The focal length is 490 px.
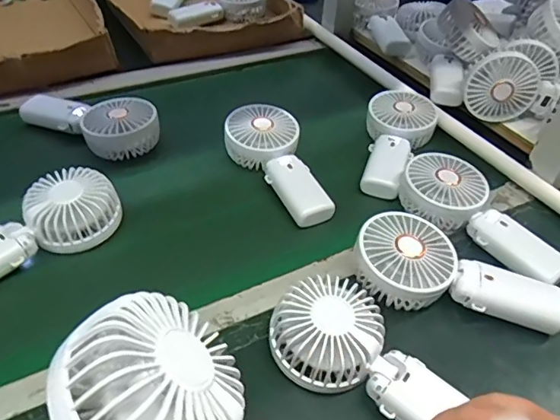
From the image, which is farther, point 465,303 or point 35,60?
point 35,60

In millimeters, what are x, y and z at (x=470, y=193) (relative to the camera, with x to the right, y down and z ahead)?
(198, -17, 505)

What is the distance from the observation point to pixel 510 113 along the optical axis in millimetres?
623

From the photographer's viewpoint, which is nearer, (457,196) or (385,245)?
(385,245)

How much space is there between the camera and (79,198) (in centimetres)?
46.3

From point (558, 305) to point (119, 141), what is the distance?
18.60 inches

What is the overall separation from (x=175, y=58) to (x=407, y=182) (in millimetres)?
423

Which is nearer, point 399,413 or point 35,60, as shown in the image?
point 399,413

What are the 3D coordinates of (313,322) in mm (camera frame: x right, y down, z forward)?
(25, 85, 365)

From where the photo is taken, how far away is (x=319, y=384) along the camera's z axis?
1.192ft

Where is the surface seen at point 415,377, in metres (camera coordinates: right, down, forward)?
(0.099, 0.123, 0.357)

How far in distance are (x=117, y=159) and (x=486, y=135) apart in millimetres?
452

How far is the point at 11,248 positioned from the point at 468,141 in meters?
0.521

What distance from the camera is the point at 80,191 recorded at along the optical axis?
47.2 centimetres

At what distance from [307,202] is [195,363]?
12.14 inches

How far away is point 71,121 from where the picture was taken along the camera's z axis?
587 millimetres

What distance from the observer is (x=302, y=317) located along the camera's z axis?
0.369 meters

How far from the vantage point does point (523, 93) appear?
1.981 feet

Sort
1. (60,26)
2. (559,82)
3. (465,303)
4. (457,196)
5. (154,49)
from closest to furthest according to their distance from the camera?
(465,303), (457,196), (559,82), (154,49), (60,26)

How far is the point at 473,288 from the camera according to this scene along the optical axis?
417 mm

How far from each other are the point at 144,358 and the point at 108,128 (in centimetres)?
40.4

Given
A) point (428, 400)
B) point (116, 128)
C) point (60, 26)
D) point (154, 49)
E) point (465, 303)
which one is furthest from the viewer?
point (60, 26)

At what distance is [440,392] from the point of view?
0.352 m
